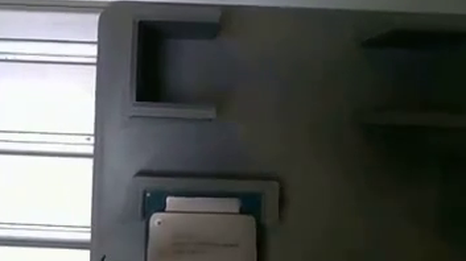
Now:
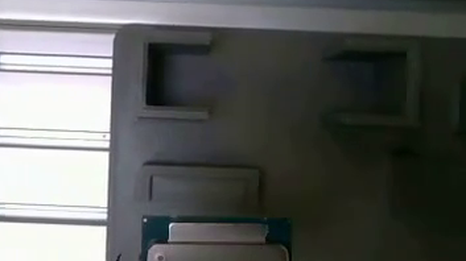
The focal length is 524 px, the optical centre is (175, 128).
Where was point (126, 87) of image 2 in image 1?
[112, 80]
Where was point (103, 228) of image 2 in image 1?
[86, 251]
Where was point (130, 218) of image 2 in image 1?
[118, 240]
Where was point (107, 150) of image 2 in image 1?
[91, 157]
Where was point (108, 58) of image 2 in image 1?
[93, 44]
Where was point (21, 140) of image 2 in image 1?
out of view
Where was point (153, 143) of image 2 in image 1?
[147, 148]
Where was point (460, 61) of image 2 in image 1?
out of view
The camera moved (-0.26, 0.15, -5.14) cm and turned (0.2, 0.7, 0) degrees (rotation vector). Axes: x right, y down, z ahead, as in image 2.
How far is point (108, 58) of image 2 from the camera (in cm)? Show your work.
In image 1: (93, 44)
Lens distortion: small
Corrected for the turn = (93, 44) rotated by (-0.2, -0.7, 0) degrees = (86, 46)
Shift in x = 86 - 108 = -22 px
Pixels from centre = 86 - 175 = -89 px
Depth = (focal length × move right - pixels from centre × move ahead) / shift = (524 × (-0.26) - (-89) × (-5.14)) / (-22) = (-136.24 - 457.46) / (-22) = -593.7 / (-22) = 27.0 cm
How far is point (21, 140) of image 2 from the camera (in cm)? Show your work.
In image 1: out of view, so can't triangulate
Depth ≈ 27.4 cm
